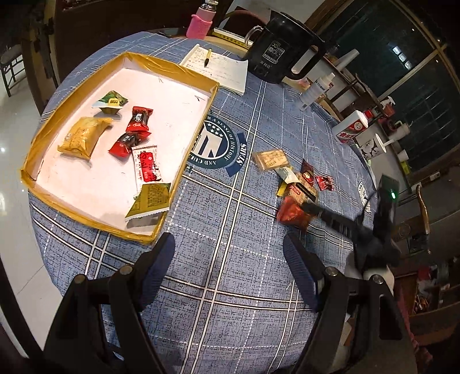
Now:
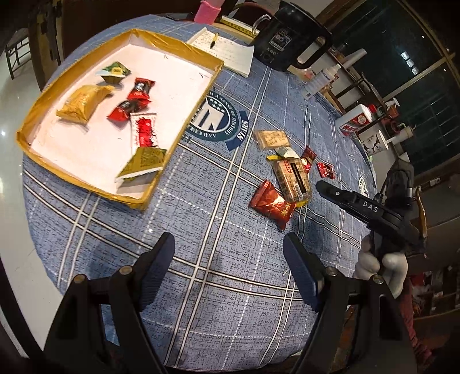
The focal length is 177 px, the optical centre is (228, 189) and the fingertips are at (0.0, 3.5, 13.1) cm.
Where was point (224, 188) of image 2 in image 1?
[227, 214]
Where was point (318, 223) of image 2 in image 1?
[319, 236]
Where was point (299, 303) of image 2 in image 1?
[303, 312]
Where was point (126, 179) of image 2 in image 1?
[136, 219]
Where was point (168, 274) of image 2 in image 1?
[180, 297]
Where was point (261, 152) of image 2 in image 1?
[261, 175]
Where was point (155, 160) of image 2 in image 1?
[162, 200]
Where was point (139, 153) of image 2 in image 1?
[144, 192]
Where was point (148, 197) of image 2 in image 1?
[158, 233]
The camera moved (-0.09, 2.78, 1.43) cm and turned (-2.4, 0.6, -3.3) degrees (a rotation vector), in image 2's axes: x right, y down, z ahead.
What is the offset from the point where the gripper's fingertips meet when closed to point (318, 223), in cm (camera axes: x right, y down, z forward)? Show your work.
Same point in image 1: (319, 236)
Lens distortion: too large to triangulate
Depth by eye ≈ 32.4 cm
Right of the camera ≈ 18.5 cm
Down from the camera ≈ 6.8 cm
From the fingertips = (right, down, depth) − fingertips = (18.5, 6.8, 32.4) − (0.0, 3.5, 13.1) = (18.5, 3.3, 19.3) cm
Would the fingertips close on that exact spot? no
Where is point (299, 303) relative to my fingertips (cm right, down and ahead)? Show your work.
Same point in image 1: (303, 312)
Lens distortion: too large to triangulate
Depth by eye ≈ 24.7 cm
Right of the camera ≈ 12.6 cm
Down from the camera ≈ 20.0 cm
From the fingertips = (right, down, depth) − fingertips = (12.6, 20.0, 24.7) − (0.0, 3.5, 13.1) = (12.6, 16.5, 11.6) cm
Would the fingertips close on that exact spot? no
